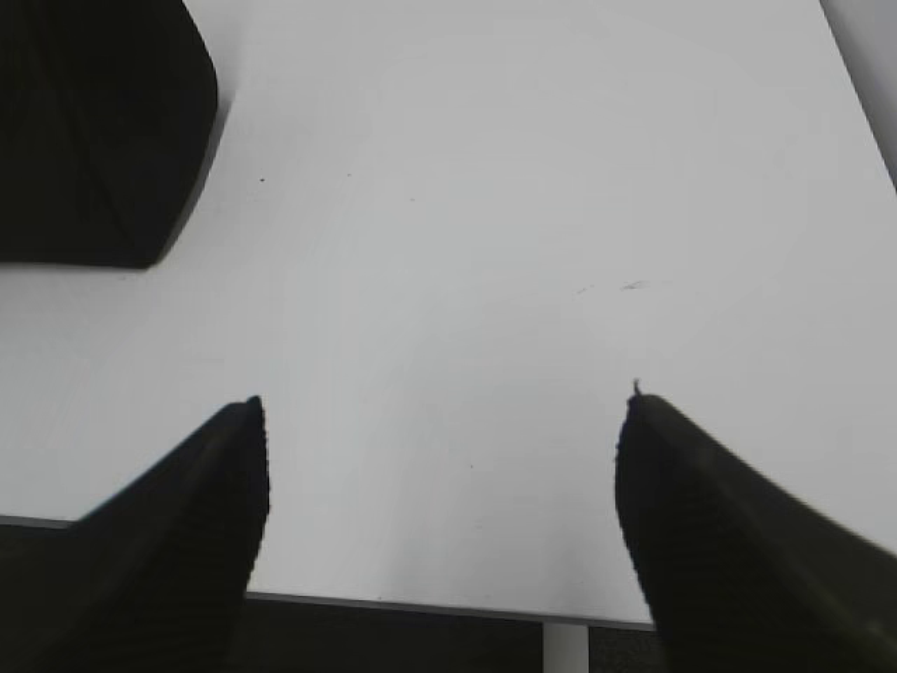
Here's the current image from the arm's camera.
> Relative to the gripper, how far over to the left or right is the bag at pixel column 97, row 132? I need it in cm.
16.5 centimetres to the left
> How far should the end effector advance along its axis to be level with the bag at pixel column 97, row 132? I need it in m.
approximately 0.250 metres
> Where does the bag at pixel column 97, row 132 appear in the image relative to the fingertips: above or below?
above
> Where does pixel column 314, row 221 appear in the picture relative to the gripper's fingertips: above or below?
above
